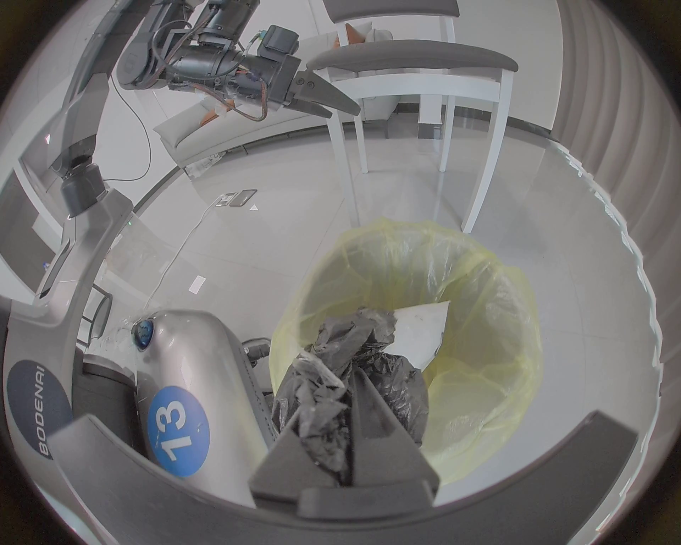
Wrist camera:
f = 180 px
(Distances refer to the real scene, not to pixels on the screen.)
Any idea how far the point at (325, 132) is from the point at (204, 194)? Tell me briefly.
~104.3 centimeters
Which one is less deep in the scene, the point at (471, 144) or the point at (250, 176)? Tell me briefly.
The point at (471, 144) is the nearer one.
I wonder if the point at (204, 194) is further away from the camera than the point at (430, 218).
Yes
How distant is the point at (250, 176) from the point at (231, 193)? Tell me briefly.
roughly 18.7 centimeters
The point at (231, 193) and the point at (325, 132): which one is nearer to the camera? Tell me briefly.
The point at (231, 193), it seems.
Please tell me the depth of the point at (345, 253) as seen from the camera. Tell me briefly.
Approximately 20.4 centimeters.
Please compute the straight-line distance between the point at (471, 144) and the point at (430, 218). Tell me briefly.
Around 78.2 centimeters, point to point.
